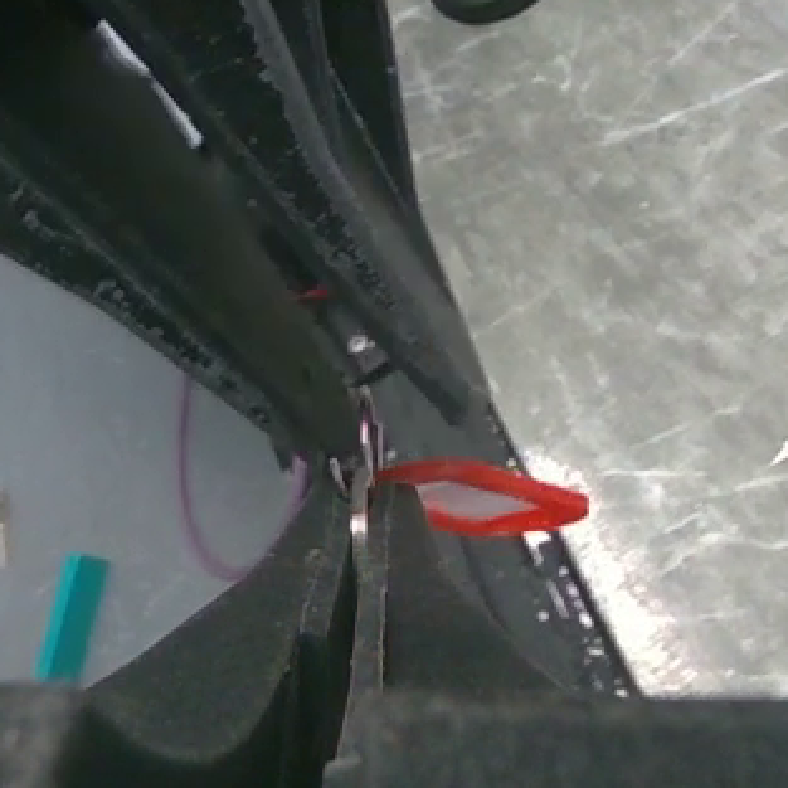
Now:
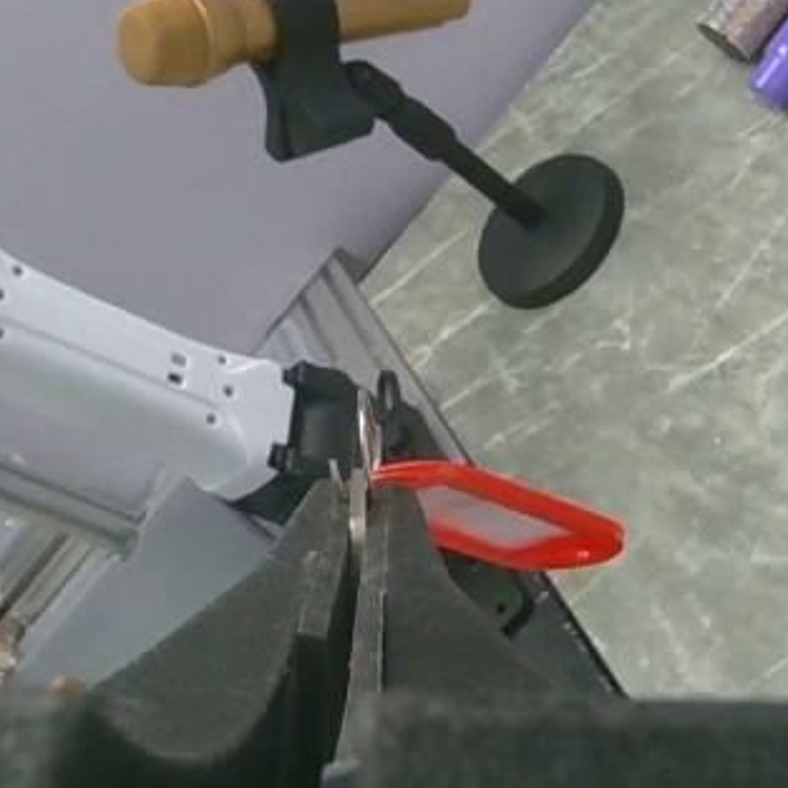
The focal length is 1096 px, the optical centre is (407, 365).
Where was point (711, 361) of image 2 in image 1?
[652, 121]
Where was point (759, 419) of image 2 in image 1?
[690, 191]
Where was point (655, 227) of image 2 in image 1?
out of view
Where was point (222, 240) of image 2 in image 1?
out of view
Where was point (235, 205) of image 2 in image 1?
out of view
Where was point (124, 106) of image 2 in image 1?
out of view
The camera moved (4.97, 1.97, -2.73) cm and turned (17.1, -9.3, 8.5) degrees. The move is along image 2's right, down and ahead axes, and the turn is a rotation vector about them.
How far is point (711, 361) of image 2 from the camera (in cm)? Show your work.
In image 1: (652, 121)
Lens distortion: small
Corrected for the turn = (652, 121) rotated by (-17.1, 9.3, -8.5) degrees = (823, 400)
Shift in x = 823 - 711 = 112 px
Pixels from centre = 823 - 407 = 416 px
Depth = (focal length * move right - pixels from centre * move ahead) / shift = (1096 * 4.97 - 416 * (-2.73)) / 112 = (5447.12 - (-1135.68)) / 112 = 6582.8 / 112 = 58.8 cm
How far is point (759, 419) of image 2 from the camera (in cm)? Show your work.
In image 1: (690, 191)
Lens distortion: small
Corrected for the turn = (690, 191) rotated by (-17.1, 9.3, -8.5) degrees = (881, 464)
Shift in x = 881 - 759 = 122 px
Pixels from centre = 881 - 407 = 474 px
Depth = (focal length * move right - pixels from centre * move ahead) / shift = (1096 * 4.97 - 474 * (-2.73)) / 122 = (5447.12 - (-1294.02)) / 122 = 6741.14 / 122 = 55.3 cm
